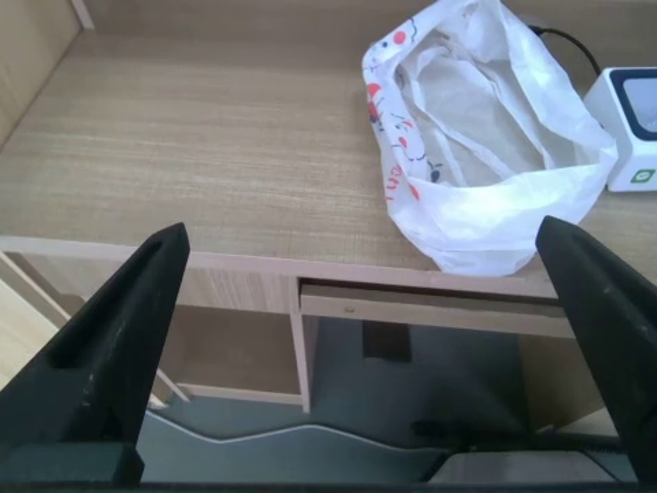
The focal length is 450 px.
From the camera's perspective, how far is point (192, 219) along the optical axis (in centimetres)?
41.7

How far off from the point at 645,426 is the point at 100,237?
16.42 inches

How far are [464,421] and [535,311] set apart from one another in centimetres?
62.4

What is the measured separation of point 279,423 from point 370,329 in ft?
1.031

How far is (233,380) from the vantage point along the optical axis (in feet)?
3.072

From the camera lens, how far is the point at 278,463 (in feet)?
3.130

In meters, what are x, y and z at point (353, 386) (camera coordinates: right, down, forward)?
(0.060, 0.331, 1.052)

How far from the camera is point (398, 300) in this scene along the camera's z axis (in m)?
0.493

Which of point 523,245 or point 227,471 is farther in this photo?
point 227,471

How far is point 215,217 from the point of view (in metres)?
0.420

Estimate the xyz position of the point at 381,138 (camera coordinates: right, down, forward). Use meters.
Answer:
(0.051, -0.103, 0.435)

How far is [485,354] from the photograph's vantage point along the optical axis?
1107 mm

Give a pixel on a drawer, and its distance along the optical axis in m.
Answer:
(430, 308), 0.497 m

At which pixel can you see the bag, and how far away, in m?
(482, 123), 0.496 m

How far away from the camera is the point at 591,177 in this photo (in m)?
0.356

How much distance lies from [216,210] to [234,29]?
12.08 inches

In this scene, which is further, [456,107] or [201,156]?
[456,107]

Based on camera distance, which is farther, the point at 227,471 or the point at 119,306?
the point at 227,471

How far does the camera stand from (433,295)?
0.495 m
